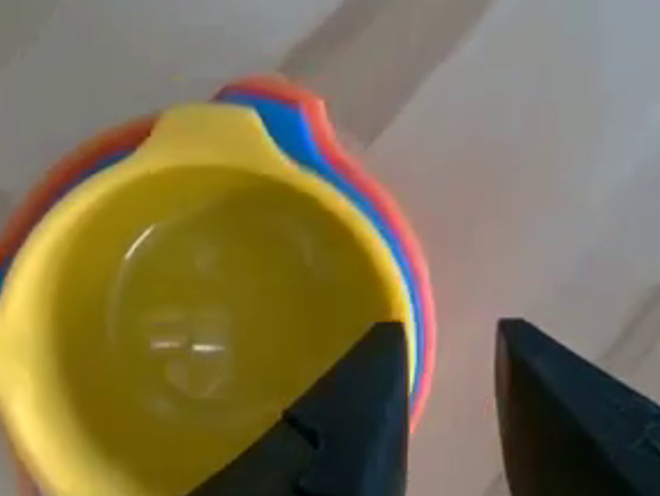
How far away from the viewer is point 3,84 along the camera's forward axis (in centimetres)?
19.4

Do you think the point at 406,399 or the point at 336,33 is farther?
the point at 336,33

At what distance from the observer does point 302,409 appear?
3.01 inches

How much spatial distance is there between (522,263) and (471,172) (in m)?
0.028

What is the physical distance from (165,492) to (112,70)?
0.107 m

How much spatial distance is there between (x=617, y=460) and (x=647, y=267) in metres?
0.146

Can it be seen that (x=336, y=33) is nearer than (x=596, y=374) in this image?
No

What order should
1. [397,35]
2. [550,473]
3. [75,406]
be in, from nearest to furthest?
1. [550,473]
2. [75,406]
3. [397,35]

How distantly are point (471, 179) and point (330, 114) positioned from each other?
1.60 inches

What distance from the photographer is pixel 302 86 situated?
19.3 cm

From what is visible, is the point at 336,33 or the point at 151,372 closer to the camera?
the point at 151,372

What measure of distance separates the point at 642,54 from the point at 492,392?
0.099 m

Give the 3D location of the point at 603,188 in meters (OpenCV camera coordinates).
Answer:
(0.073, -0.016, 0.195)

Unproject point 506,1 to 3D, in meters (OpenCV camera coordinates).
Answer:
(0.046, -0.064, 0.190)

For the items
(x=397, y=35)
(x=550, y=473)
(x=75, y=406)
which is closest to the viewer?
(x=550, y=473)

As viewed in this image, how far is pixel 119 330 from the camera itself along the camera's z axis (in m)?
0.151

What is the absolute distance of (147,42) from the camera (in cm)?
19.2

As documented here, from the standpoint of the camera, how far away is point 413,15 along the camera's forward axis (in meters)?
0.191

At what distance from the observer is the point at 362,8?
19.1 cm

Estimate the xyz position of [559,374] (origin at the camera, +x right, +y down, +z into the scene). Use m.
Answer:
(0.026, 0.014, 0.084)

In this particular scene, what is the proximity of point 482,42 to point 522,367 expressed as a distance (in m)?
0.125

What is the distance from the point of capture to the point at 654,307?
19.8 cm

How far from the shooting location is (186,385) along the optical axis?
0.503 feet
